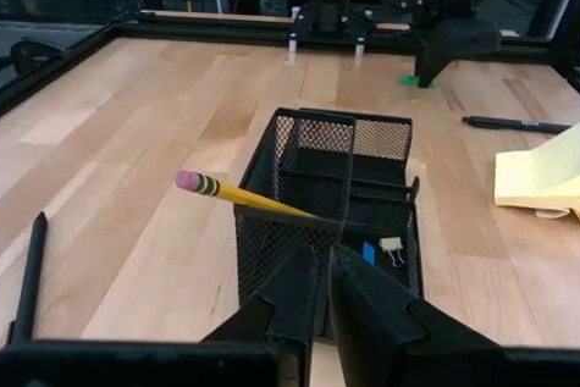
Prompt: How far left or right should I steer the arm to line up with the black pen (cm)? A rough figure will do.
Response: It's 22 cm to the right.

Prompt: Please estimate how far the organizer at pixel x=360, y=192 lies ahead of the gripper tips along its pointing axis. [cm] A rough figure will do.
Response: Close to 18 cm.

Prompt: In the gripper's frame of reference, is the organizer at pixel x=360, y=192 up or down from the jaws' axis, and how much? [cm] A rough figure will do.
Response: Go 4 cm down.

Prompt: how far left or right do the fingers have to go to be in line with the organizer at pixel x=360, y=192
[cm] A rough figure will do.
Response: 5 cm to the right, approximately.

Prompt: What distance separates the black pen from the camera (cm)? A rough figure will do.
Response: Looks like 46 cm.

